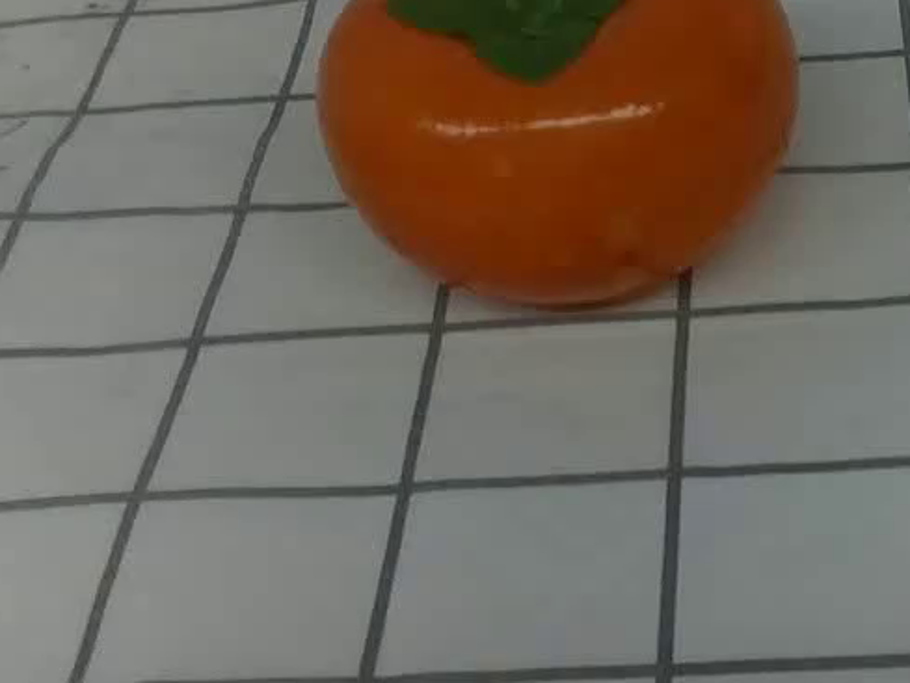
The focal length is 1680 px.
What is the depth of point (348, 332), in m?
0.325
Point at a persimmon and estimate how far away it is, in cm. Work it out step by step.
Pixel: (559, 60)
Edge pixels: (339, 179), (794, 44)
Size in pixels = √((794 - 339)² + (179 - 44)²) = 475 px
True size ≈ 8.5 cm
Depth = focal length · true size / size in pixels = 1680 · 8.5 / 475 = 30.1 cm
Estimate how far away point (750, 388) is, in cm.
30.1
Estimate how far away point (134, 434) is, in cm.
31.2
